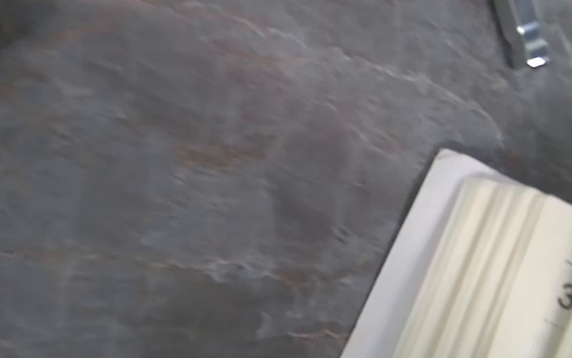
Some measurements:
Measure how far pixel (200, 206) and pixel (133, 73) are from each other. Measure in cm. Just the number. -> 3.4
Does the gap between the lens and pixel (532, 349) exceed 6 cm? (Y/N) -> Y
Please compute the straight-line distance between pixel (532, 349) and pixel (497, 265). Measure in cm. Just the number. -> 2.1
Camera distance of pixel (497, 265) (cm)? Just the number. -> 10.0
